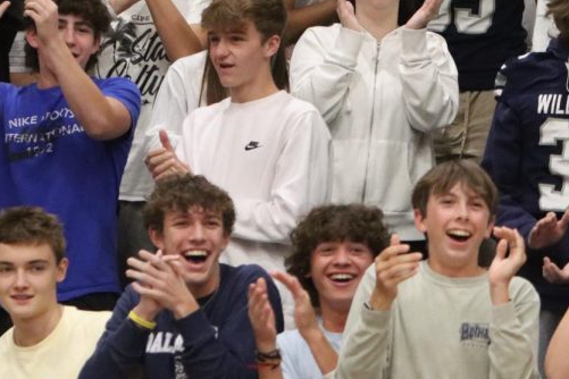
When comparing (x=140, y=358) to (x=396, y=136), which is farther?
(x=396, y=136)

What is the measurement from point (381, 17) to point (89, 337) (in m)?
2.61

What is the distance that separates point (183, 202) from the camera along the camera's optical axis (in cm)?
1317

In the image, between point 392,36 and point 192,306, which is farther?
point 392,36

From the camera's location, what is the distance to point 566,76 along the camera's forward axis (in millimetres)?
14705

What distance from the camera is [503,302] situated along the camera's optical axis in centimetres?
1258

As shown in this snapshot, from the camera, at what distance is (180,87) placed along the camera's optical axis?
1563 centimetres

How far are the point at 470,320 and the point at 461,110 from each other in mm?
3497

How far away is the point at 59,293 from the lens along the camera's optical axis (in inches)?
589

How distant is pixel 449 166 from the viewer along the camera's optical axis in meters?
13.2

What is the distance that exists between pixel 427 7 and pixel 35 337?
2.59 m

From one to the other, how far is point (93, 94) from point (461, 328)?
2.57m

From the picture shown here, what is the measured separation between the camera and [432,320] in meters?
13.0

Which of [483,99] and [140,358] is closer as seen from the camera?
[140,358]

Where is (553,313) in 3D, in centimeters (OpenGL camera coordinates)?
(91, -42, -1411)

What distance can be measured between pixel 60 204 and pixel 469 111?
196cm

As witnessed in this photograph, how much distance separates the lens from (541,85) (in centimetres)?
1470

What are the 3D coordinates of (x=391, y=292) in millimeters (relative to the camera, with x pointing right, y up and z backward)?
(321, -309, -12466)

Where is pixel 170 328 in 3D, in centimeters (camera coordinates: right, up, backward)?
(-35, -43, -1291)

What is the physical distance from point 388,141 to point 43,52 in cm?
131

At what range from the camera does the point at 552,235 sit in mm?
13909
